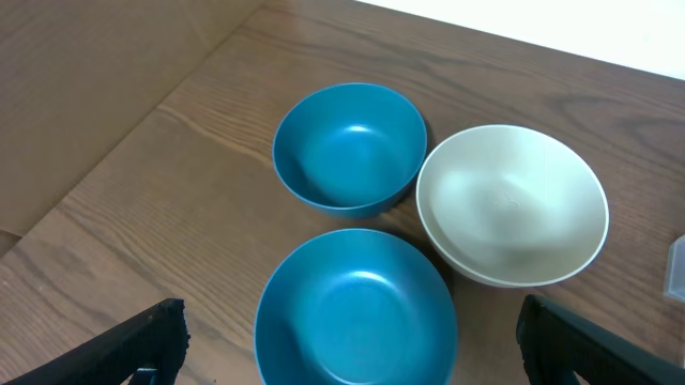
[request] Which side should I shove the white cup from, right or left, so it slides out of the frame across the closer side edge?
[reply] left
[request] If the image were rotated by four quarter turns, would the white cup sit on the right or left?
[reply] right
